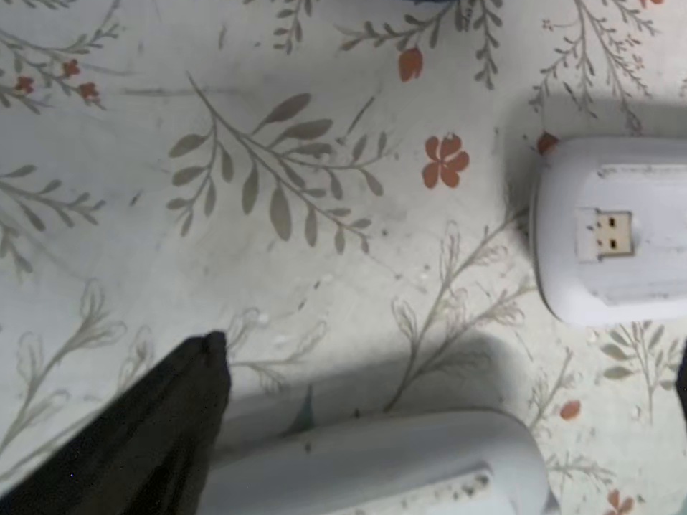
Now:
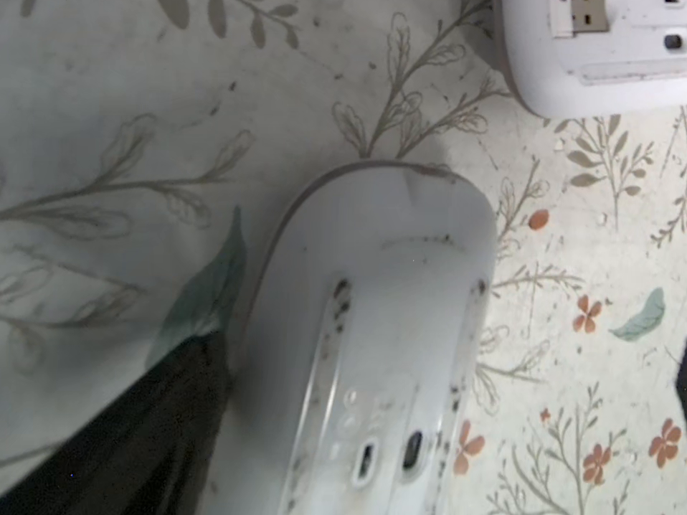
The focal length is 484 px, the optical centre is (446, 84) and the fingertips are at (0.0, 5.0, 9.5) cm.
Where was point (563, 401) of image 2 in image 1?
out of view
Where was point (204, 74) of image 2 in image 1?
[296, 275]
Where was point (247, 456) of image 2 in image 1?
out of view
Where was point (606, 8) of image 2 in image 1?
[631, 233]
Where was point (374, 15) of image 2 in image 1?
[431, 224]
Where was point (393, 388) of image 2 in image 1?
out of view
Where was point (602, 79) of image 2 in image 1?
[624, 299]
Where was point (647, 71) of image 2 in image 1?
[670, 291]
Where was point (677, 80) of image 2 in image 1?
out of view
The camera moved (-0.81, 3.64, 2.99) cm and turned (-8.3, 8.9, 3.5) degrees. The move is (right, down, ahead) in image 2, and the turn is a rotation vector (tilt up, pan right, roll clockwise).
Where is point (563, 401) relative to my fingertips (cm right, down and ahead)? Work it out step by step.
In image 1: out of view, so can't triangulate
Depth ~ 15.6 cm
Right of the camera ~ 3.8 cm
Down from the camera ~ 9.6 cm
Offset = (right, down, depth) - fingertips = (3.8, 9.6, 15.6) - (0.0, 5.0, 9.5) = (3.8, 4.6, 6.1) cm
Would closing now pinch that exact spot? no
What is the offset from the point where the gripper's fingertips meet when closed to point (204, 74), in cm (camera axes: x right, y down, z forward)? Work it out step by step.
In image 1: (296, 275)
Lens distortion: small, but non-square pixels can throw off triangulation
Depth ~ 10.5 cm
Right of the camera = (x - centre x) * depth / focal length = (204 - 446) * 10.5 / 484 = -5.2 cm
Down from the camera = (y - centre y) * depth / focal length = (74 - 84) * 10.5 / 484 = -0.2 cm
Offset = (right, down, depth) - fingertips = (-5.2, -0.2, 10.5) - (0.0, 5.0, 9.5) = (-5.2, -5.2, 1.0) cm
Would closing now pinch that exact spot? no
